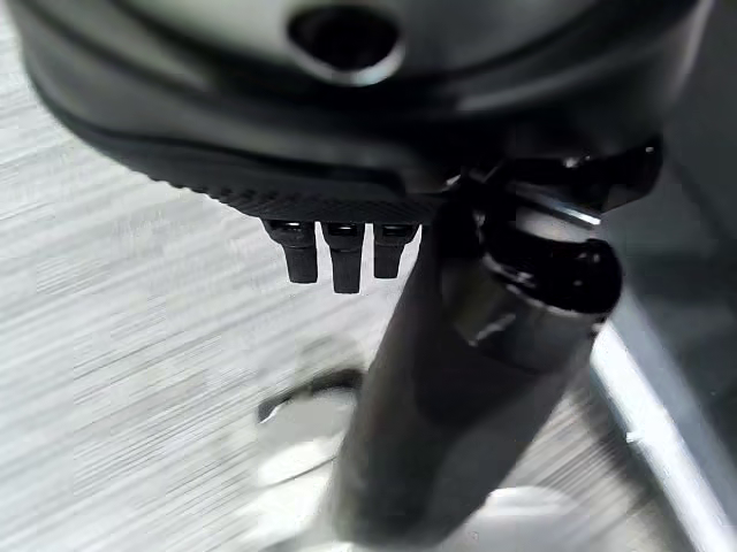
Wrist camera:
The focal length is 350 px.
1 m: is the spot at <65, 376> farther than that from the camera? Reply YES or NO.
NO
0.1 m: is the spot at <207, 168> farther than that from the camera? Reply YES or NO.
NO
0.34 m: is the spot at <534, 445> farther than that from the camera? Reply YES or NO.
YES
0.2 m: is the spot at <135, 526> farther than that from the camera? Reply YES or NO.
YES
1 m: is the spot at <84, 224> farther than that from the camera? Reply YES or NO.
NO
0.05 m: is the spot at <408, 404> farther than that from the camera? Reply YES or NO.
YES
